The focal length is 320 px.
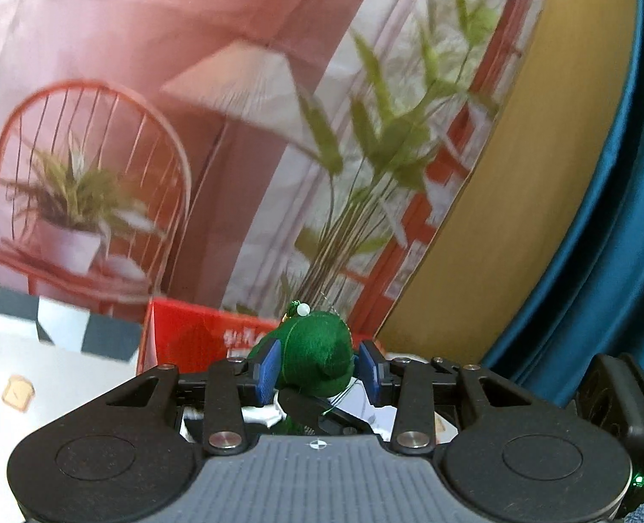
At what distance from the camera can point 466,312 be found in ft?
2.349

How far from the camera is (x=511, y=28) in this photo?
19.08 inches

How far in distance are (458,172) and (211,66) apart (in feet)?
1.718

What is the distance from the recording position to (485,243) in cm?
66.8

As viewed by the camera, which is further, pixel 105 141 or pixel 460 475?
pixel 105 141

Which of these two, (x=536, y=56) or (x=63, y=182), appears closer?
(x=63, y=182)

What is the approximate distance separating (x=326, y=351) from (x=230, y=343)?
9.99 inches

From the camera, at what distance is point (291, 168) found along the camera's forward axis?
0.522 meters

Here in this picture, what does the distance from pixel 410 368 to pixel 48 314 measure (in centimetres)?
48.9

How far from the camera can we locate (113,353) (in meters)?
0.349

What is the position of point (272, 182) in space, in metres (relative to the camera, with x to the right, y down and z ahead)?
(-0.083, -0.134, 0.523)

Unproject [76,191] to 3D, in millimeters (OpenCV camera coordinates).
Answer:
(-406, -120, 404)

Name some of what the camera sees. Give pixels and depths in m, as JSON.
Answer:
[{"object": "red cardboard box", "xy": [188, 336], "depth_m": 0.338}, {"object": "printed backdrop", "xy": [240, 153], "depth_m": 0.480}]

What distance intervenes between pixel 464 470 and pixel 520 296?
30.36 inches

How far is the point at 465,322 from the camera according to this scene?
72.2 centimetres

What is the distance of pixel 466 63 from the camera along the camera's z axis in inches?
19.97

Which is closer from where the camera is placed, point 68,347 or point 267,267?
point 68,347

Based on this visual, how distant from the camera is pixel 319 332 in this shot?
14.3cm
